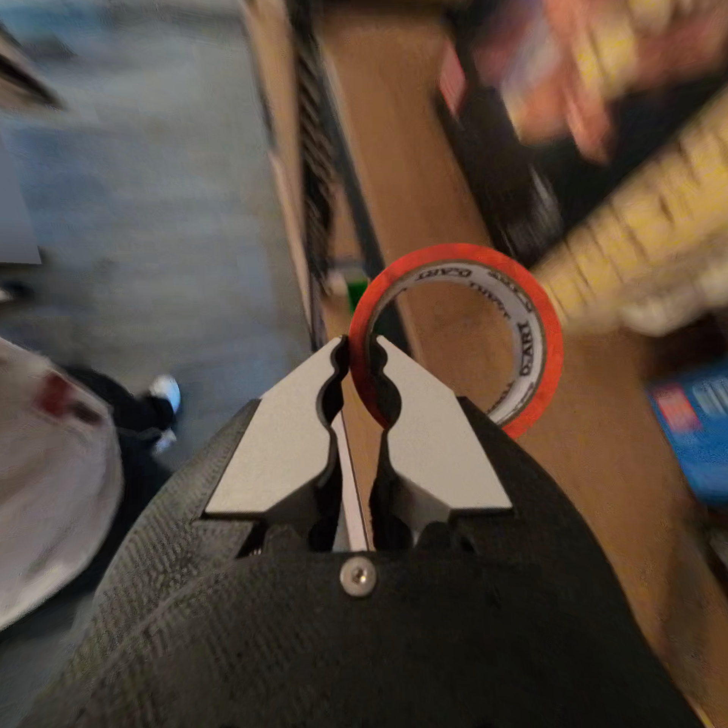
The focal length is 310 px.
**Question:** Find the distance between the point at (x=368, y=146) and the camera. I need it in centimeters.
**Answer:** Approx. 28.3 centimeters

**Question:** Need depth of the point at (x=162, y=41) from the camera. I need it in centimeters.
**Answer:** Approx. 201.7 centimeters

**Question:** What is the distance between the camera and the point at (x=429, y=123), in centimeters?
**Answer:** Approx. 30.5 centimeters

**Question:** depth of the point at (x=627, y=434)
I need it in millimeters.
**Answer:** Approx. 225 millimeters

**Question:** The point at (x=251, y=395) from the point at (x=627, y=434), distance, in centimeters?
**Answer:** Approx. 133.3 centimeters

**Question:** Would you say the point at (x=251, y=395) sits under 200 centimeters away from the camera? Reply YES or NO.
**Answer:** YES

